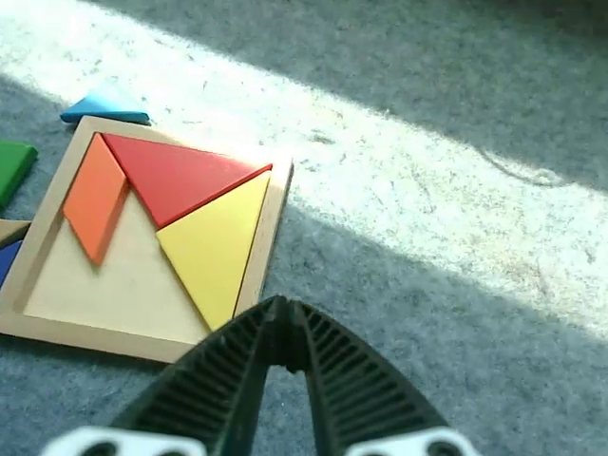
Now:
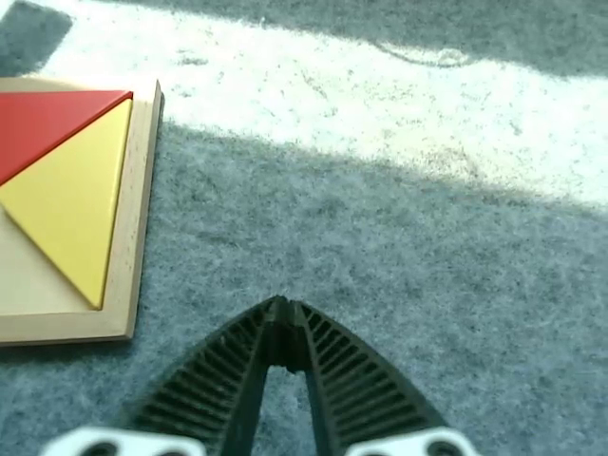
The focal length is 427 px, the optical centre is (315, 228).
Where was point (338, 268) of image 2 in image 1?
[414, 354]
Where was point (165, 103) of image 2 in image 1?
[294, 174]
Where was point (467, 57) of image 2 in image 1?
[560, 179]
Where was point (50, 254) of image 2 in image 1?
[196, 292]
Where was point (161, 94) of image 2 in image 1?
[292, 165]
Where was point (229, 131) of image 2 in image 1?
[342, 210]
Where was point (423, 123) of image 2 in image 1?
[508, 236]
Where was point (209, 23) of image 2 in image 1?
[341, 105]
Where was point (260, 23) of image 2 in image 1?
[385, 113]
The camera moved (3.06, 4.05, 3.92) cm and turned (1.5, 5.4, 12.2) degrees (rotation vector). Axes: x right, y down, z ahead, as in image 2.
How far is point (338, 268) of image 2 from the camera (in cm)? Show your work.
In image 1: (414, 354)
Lens distortion: small
Corrected for the turn = (414, 354) rotated by (-1.5, -5.4, -12.2) degrees = (398, 344)
Disparity in y = 344 - 268 = 76 px
Pixels from centre = 344 - 228 = 116 px
Depth = (focal length × move down - pixels from centre × move ahead) / disparity = (427 × 4.05 - 116 × 3.92) / 76 = (1729.35 - 454.72) / 76 = 1274.63 / 76 = 16.8 cm
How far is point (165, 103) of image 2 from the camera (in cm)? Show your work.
In image 1: (294, 174)
Lens distortion: small
Corrected for the turn = (294, 174) rotated by (-1.5, -5.4, -12.2) degrees = (244, 195)
Disparity in y = 195 - 103 = 92 px
Pixels from centre = 195 - 228 = -33 px
Depth = (focal length × move down - pixels from centre × move ahead) / disparity = (427 × 4.05 - (-33) × 3.92) / 92 = (1729.35 - (-129.36)) / 92 = 1858.71 / 92 = 20.2 cm
